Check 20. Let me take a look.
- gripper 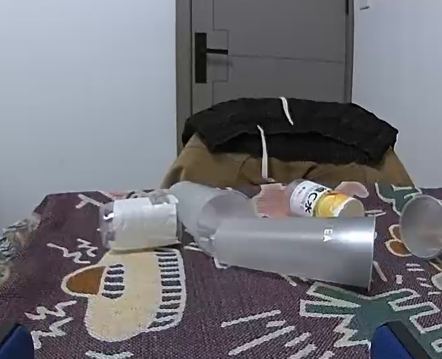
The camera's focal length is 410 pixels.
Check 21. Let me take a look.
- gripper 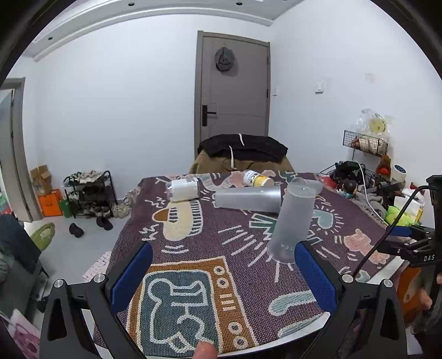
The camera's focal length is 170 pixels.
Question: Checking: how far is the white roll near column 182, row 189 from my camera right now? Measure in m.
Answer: 0.523 m

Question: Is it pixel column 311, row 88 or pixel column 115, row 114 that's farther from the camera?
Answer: pixel column 115, row 114

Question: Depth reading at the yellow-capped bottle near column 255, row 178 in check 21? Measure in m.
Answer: 0.608 m

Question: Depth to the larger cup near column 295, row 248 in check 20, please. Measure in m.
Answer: 0.451 m

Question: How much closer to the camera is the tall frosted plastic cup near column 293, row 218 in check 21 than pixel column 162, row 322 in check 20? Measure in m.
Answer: 0.097 m

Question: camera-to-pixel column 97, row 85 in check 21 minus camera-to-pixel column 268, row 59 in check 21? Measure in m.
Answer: -0.361 m

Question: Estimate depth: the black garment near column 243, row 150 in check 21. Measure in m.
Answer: 0.924 m

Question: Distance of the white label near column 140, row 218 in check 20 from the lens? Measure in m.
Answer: 0.514 m

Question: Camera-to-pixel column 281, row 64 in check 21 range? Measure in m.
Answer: 1.405 m

